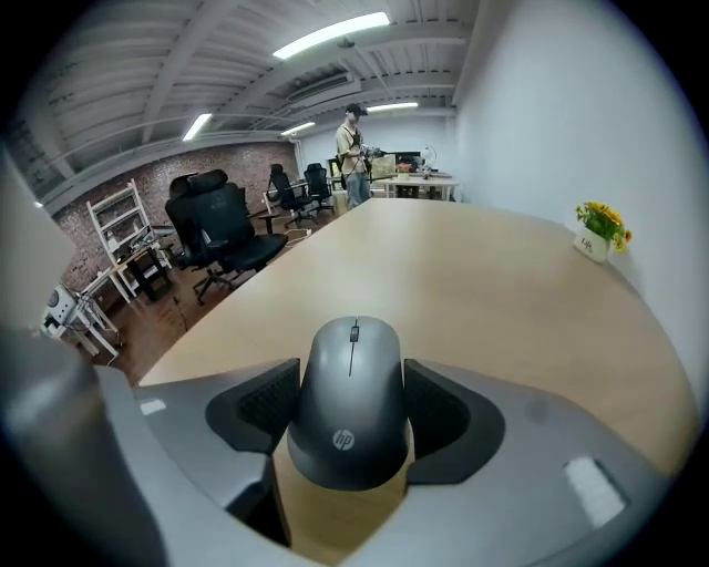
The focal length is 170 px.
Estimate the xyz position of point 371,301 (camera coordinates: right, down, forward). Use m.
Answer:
(0.023, 0.030, 0.224)

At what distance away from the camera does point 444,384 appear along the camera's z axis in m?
0.061

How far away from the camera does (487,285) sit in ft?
0.734

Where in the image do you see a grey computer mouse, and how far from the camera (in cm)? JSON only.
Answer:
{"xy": [352, 398], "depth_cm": 7.3}

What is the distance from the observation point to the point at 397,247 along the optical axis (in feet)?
1.150

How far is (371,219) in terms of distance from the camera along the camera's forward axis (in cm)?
52.9

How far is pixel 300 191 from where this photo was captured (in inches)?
134.11

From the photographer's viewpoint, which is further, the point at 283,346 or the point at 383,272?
the point at 383,272

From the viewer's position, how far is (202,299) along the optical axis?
1597 millimetres

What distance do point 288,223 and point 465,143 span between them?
410.7 cm

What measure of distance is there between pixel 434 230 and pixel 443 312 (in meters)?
0.300

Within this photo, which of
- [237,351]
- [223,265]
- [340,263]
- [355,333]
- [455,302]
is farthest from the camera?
[223,265]

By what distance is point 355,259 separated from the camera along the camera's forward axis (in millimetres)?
323

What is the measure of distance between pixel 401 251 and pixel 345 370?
29.0cm

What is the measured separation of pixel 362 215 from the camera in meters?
0.583

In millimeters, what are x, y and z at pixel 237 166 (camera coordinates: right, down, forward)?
(-3821, -3689, 4162)

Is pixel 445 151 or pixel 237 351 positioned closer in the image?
pixel 237 351

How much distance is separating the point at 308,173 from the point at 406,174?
2936mm
